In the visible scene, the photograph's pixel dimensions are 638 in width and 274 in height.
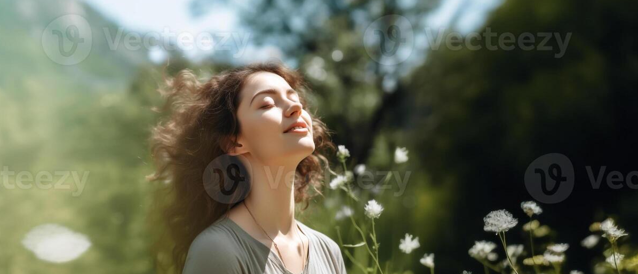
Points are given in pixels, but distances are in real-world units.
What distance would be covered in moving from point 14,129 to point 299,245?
9614mm

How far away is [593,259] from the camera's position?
5.22 metres

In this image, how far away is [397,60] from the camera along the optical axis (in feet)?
45.9

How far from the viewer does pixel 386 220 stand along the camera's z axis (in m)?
4.62

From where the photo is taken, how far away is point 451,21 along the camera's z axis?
45.3ft

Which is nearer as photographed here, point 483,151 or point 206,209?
point 206,209

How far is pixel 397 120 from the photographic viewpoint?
13.7 meters

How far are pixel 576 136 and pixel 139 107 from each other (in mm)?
6748

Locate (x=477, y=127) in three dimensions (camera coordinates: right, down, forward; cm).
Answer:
(142, -8, 622)

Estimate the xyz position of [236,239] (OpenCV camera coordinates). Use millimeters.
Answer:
(-219, 270, 1766)

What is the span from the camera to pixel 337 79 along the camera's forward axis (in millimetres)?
13859

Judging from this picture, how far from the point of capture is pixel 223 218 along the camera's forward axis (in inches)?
74.6

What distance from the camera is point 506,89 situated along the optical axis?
6.21 m

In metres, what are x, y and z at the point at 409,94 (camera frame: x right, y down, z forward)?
(1.76, -0.82, 13.54)

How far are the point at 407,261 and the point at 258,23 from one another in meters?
11.3

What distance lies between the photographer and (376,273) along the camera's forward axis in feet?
9.24

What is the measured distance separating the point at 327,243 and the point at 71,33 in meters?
6.98

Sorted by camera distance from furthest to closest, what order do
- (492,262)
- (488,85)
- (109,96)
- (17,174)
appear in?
1. (109,96)
2. (17,174)
3. (488,85)
4. (492,262)

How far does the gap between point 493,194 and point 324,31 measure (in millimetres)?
9258

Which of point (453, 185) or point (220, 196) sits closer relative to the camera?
point (220, 196)

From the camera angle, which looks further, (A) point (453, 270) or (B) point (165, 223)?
(A) point (453, 270)

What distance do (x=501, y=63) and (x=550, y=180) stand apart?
1.21 meters

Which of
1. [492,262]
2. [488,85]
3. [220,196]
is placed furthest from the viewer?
[488,85]
